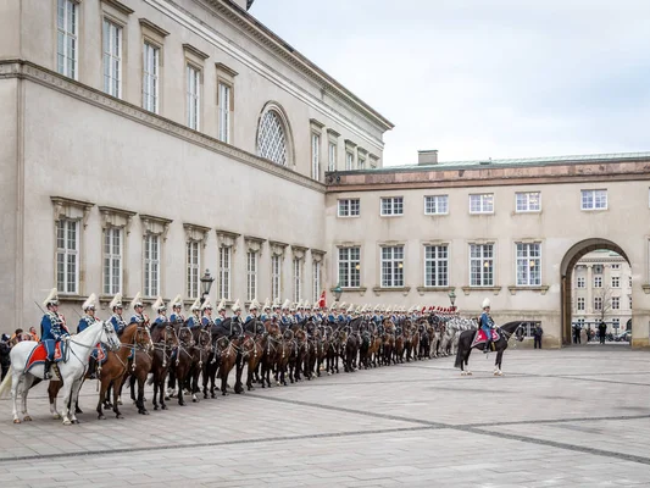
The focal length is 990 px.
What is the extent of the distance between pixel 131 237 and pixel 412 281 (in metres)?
25.5

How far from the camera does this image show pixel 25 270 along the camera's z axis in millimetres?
29481

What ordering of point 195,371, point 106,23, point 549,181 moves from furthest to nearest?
point 549,181 → point 106,23 → point 195,371

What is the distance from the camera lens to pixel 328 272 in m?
59.2

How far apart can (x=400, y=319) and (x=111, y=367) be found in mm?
23281

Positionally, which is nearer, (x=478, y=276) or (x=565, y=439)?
(x=565, y=439)

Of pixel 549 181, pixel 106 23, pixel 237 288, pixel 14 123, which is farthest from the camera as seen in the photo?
pixel 549 181

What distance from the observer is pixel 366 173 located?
59693mm

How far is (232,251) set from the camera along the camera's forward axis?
45293mm

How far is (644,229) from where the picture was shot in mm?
54260

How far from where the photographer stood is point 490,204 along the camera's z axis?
188 ft

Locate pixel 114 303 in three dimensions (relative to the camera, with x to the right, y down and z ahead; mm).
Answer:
(-4591, 1287, 21583)

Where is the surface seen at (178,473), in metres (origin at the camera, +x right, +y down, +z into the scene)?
(-1.90, 2.99, 12.89)

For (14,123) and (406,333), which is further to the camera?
(406,333)

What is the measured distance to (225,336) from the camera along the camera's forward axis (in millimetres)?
24720

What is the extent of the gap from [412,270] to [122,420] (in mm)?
40128

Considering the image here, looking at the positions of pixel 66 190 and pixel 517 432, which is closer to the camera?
pixel 517 432

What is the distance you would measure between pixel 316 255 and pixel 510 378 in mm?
27294

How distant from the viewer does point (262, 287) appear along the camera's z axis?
48652 mm

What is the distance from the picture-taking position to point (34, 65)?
30201 millimetres

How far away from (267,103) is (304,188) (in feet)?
21.5

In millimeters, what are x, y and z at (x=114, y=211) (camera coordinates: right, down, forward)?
(-7359, -1127, 34596)

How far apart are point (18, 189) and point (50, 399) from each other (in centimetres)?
1145
